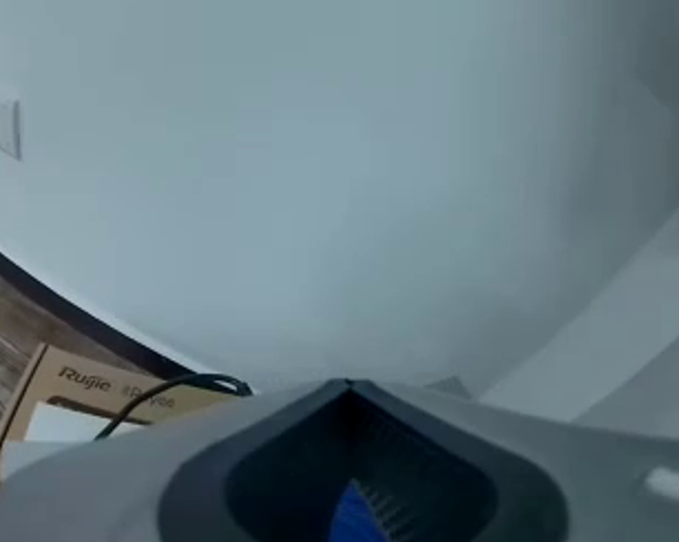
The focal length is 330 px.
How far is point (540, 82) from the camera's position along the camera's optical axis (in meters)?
0.235

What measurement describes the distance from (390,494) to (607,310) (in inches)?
16.12

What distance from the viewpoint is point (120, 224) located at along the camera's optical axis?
40.1 cm

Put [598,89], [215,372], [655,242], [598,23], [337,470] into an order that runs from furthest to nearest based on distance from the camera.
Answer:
[215,372], [655,242], [598,89], [598,23], [337,470]

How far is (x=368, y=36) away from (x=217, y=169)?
0.205m

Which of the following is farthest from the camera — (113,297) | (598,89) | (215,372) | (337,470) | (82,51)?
(215,372)

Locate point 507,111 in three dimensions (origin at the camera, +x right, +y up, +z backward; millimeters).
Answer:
(152, 139, -257)

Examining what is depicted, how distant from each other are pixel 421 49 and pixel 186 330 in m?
0.498

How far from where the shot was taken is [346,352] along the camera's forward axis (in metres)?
0.482

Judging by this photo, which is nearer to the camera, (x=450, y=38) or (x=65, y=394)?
(x=450, y=38)

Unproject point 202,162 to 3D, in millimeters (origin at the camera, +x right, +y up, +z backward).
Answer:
(-149, 114, -332)

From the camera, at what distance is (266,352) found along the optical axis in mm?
507

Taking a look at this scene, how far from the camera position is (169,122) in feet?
1.010

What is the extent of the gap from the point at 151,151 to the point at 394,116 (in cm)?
27.0

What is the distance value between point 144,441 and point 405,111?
0.291 metres

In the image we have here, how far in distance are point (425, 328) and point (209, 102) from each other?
1.218ft

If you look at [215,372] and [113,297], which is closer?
[113,297]

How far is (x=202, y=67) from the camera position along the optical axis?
0.882ft

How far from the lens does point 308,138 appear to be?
300 millimetres

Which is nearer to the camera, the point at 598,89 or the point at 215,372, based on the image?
the point at 598,89

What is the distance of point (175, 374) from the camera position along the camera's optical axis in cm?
56.3

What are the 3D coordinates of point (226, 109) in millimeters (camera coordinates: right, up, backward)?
(-113, 156, -293)

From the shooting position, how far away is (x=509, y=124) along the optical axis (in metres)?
0.264
